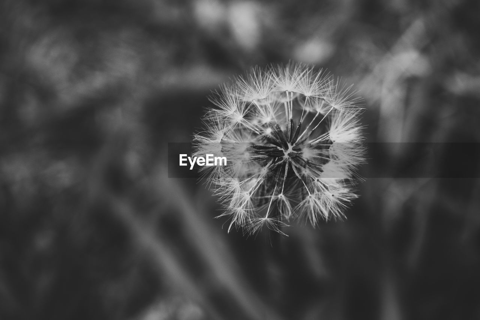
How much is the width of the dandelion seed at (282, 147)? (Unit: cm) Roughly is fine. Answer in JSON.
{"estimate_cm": 4}
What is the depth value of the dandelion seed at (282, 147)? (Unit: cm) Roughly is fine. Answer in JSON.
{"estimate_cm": 9}
